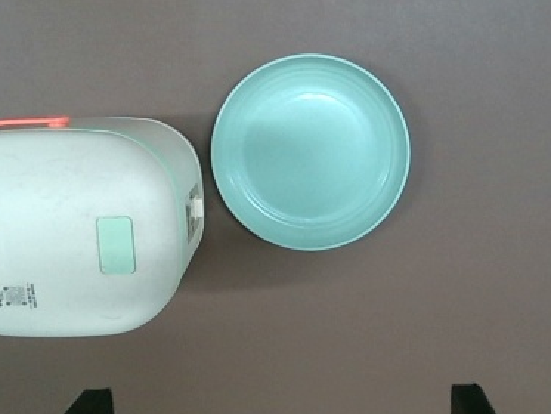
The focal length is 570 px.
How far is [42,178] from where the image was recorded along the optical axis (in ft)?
1.381

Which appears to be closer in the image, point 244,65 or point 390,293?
point 244,65

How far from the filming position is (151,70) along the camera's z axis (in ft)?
1.901

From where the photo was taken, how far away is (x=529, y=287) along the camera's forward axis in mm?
606

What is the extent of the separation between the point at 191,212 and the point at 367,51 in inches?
9.26

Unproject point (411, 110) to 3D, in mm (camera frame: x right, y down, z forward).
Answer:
(139, -99, 570)

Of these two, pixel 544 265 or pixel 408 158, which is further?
pixel 544 265

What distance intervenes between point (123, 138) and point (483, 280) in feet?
1.327

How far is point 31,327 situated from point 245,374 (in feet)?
0.884

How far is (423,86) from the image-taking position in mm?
564

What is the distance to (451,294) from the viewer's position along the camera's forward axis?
0.615 m

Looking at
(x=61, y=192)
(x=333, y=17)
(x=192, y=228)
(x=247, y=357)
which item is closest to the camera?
(x=61, y=192)

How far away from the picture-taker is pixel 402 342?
24.88 inches

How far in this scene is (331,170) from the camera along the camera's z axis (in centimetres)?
58.5

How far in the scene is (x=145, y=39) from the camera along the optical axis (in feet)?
1.878

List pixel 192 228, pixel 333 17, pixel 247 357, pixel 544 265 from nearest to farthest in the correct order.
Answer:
pixel 192 228 < pixel 333 17 < pixel 544 265 < pixel 247 357

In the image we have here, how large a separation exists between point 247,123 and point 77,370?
1.123 ft

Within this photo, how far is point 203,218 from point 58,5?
255 millimetres

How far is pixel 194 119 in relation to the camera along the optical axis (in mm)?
588

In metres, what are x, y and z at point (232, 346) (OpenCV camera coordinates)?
(-0.046, 0.155, 0.647)

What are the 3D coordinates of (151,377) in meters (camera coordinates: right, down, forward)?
(-0.138, 0.192, 0.662)

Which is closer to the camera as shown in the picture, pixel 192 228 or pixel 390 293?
pixel 192 228

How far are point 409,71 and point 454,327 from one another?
28.5cm
